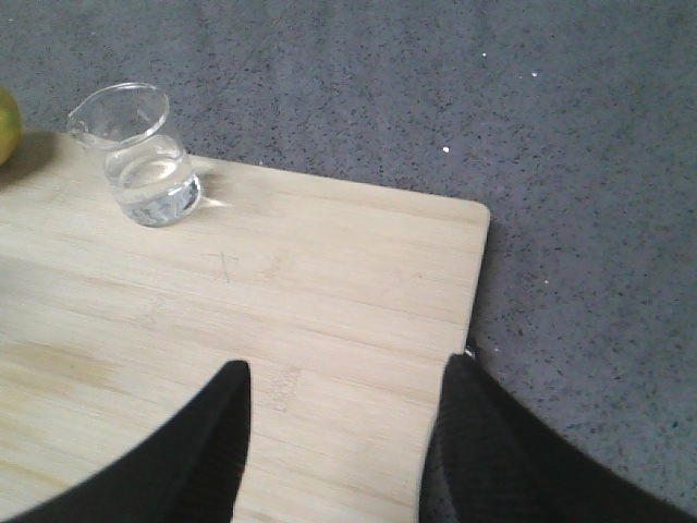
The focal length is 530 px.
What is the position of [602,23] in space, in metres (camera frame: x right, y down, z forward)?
(0.196, -0.177, 0.421)

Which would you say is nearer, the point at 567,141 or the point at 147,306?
the point at 147,306

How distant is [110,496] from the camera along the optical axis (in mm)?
66

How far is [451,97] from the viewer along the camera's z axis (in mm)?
376

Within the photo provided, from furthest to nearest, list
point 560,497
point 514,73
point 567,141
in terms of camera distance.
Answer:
point 514,73, point 567,141, point 560,497

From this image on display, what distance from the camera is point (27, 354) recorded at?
24.9cm

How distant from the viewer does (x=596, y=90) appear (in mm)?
369

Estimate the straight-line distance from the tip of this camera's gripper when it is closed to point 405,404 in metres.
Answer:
0.110

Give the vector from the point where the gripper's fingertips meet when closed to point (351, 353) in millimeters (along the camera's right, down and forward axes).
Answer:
(-1, 14, 119)

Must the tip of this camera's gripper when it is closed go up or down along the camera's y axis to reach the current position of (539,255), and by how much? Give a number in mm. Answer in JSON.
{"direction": "up", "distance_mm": 29}

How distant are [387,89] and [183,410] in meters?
0.336

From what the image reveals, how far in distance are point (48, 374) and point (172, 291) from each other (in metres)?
0.064

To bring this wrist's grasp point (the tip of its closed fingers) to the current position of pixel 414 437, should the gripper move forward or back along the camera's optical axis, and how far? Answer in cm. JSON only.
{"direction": "forward", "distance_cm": 9.4}

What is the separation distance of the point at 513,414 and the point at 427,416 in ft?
0.441

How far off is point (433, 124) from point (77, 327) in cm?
24.5

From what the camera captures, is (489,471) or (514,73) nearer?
(489,471)

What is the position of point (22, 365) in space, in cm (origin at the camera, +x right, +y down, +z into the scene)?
(-15.1, 5.3, 24.6)

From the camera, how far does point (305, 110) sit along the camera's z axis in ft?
1.245

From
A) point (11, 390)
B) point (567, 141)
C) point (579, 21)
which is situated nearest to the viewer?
point (11, 390)

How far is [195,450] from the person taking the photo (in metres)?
0.078

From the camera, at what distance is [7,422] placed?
22.9 cm

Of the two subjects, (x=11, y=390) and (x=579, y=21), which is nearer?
(x=11, y=390)

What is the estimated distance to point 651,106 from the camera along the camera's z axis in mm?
355

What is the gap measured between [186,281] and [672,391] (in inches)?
9.06

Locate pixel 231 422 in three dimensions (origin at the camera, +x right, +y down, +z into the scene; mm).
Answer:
(-21, 30, 94)

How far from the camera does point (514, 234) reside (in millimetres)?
295

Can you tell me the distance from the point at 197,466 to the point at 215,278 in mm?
199
